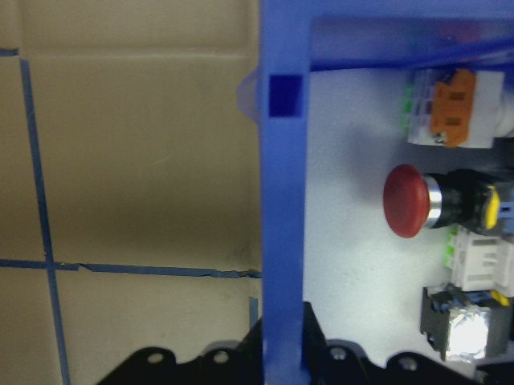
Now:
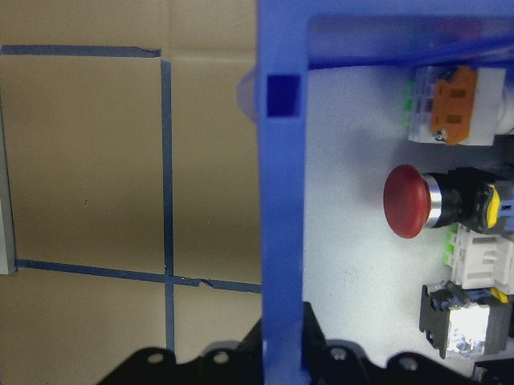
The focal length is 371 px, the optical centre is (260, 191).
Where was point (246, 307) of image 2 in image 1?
[123, 288]
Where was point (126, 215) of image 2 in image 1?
[3, 207]
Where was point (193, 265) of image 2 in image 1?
[71, 251]
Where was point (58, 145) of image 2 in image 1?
out of view
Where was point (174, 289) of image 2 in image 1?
[56, 274]
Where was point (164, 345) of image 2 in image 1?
[53, 328]
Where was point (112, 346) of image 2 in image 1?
[5, 332]
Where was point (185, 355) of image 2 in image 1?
[74, 336]
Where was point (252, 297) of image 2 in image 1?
[128, 277]
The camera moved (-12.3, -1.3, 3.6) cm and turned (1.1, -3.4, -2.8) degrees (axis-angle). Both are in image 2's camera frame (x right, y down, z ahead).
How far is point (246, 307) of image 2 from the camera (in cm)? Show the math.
Same point in image 1: (123, 288)
Lens distortion: small
With the camera's turn undone = (123, 288) rotated by (-1.1, 3.4, 2.8) degrees = (142, 287)
Shift in x = 142 - 246 = -104 px
Pixels from centre = 142 - 260 = -118 px
Depth = (focal length * move right - pixels from centre * move ahead) / shift = (371 * (-12.3) - (-118) * 3.6) / (-104) = (-4563.3 - (-424.8)) / (-104) = -4138.5 / (-104) = 39.8 cm
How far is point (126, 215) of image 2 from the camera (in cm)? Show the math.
Same point in image 1: (3, 207)
Lens distortion: small
With the camera's turn undone = (3, 207) rotated by (-1.1, 3.4, 2.8) degrees = (34, 202)
Shift in x = 34 - 126 = -92 px
Pixels from centre = 34 - 260 = -226 px
Depth = (focal length * move right - pixels from centre * move ahead) / shift = (371 * (-12.3) - (-226) * 3.6) / (-92) = (-4563.3 - (-813.6)) / (-92) = -3749.7 / (-92) = 40.8 cm
